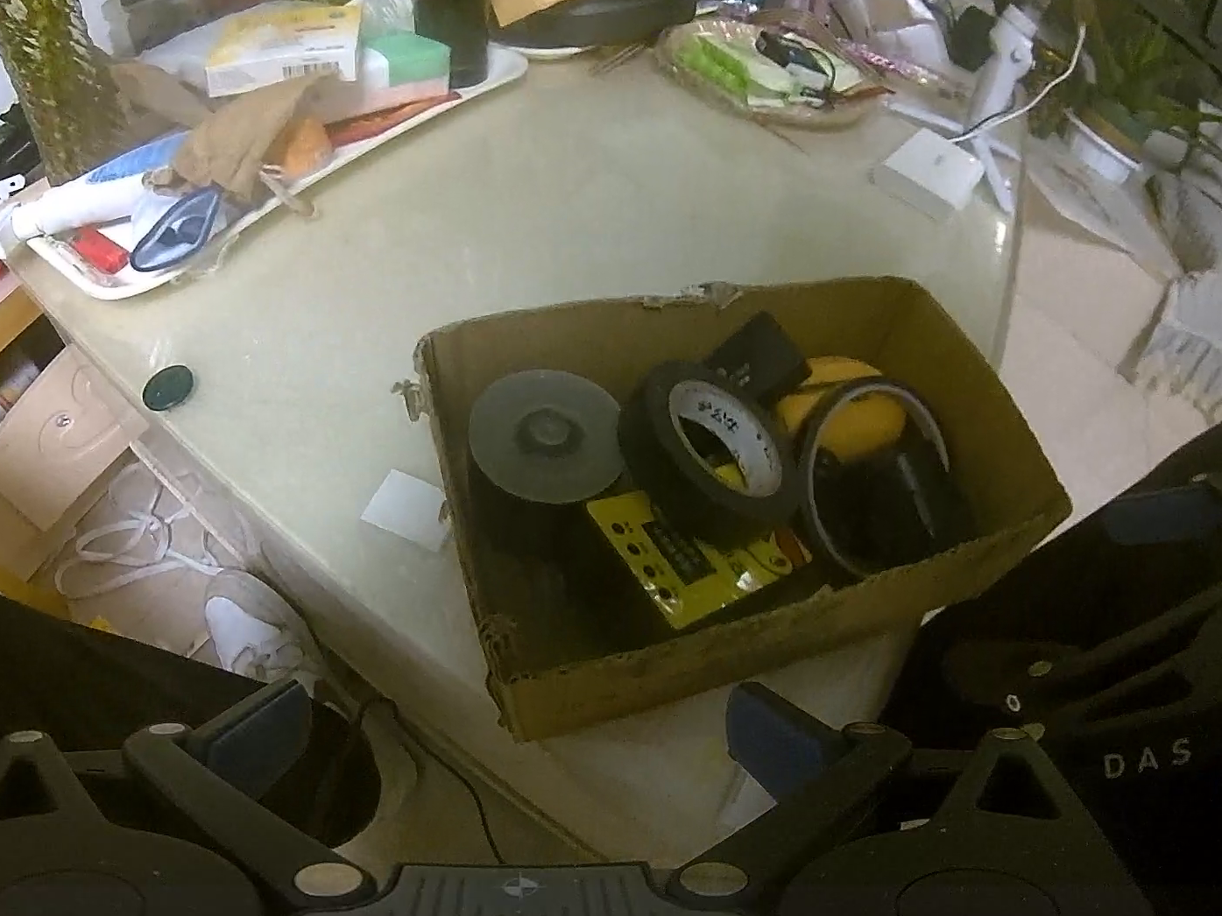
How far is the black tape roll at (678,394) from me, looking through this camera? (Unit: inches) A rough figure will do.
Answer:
approx. 9 inches
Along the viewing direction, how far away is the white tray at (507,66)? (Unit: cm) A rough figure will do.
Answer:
approx. 48 centimetres
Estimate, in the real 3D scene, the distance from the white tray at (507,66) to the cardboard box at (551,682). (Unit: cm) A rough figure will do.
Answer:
approx. 56 centimetres
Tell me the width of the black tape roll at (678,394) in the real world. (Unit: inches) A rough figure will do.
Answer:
approx. 3 inches
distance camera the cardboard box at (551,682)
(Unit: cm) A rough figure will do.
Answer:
approx. 17 centimetres
